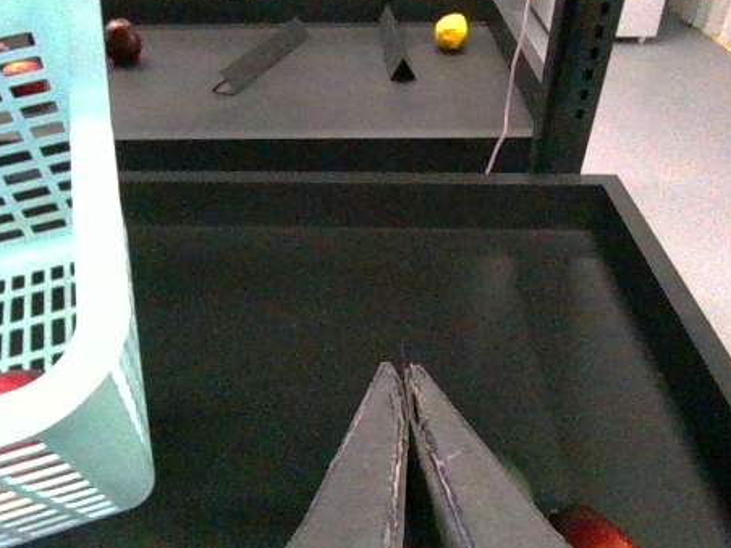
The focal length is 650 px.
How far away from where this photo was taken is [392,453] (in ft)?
0.260

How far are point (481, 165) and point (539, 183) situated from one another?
11.0 centimetres

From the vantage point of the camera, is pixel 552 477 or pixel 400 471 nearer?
pixel 400 471

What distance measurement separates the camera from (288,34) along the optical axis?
1346mm

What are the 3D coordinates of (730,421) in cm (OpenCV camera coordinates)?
(29.8, 12.0, 53.7)

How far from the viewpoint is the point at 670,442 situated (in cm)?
58.1

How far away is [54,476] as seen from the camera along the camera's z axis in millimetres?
250

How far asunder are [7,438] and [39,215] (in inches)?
11.42

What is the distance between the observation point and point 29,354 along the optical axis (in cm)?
41.3

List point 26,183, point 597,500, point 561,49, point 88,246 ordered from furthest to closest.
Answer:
point 561,49
point 597,500
point 26,183
point 88,246

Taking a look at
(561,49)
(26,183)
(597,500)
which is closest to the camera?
(26,183)

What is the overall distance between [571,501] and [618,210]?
0.370m

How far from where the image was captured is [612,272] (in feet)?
2.509

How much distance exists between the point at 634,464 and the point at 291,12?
1.219 m

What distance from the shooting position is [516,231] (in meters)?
0.830

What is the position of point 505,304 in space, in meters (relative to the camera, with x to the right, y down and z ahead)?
(0.156, 0.033, 0.726)

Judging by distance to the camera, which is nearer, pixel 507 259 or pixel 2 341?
pixel 2 341

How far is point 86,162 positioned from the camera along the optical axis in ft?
0.797

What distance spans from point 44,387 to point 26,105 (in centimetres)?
24.9

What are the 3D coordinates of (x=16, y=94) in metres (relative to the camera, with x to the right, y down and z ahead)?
(-0.210, -0.108, 0.374)

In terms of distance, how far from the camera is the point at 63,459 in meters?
0.234

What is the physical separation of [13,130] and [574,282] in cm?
60.0
